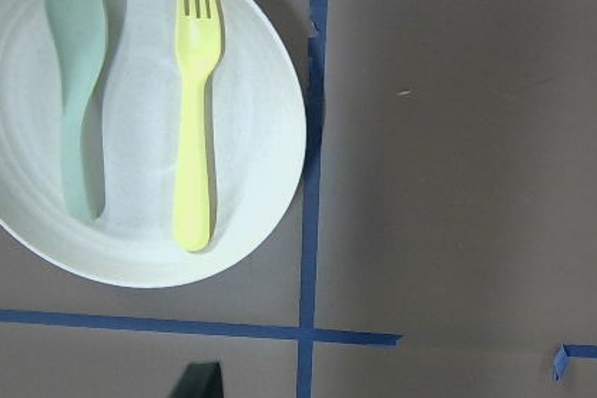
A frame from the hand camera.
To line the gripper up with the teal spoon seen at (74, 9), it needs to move 177 millimetres left.
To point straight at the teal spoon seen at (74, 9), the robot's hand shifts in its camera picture up.
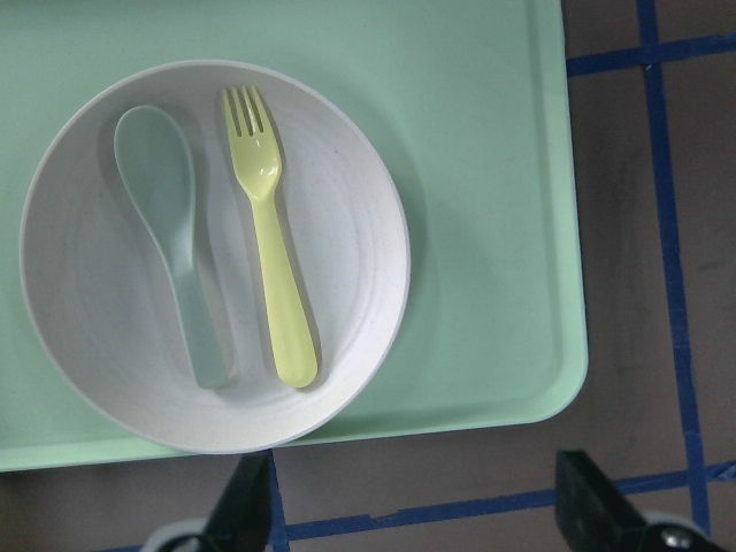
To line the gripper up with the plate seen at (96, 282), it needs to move 162 millimetres left.
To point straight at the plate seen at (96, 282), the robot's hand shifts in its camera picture up.
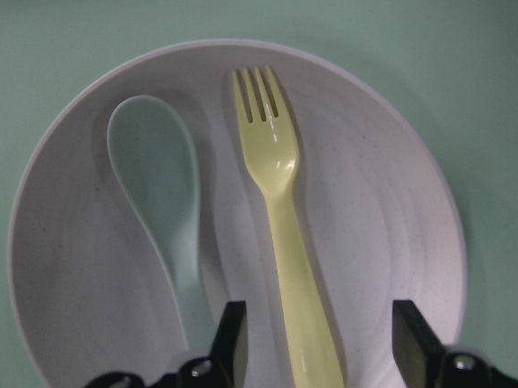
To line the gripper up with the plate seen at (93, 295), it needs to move 106 millimetres left.
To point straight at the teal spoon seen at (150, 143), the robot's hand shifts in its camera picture up.
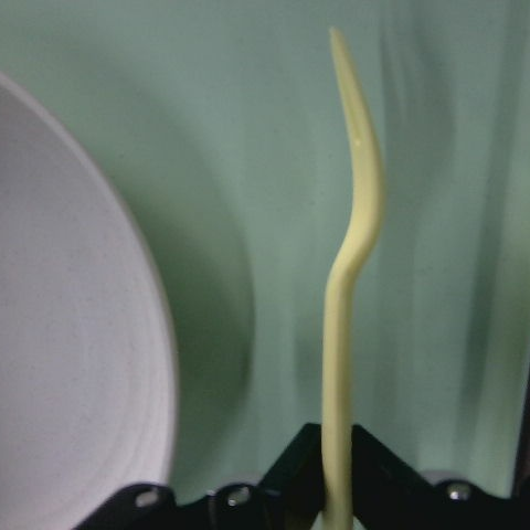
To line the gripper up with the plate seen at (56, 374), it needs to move 92 millimetres left.
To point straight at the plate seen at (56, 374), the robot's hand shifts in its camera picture up.
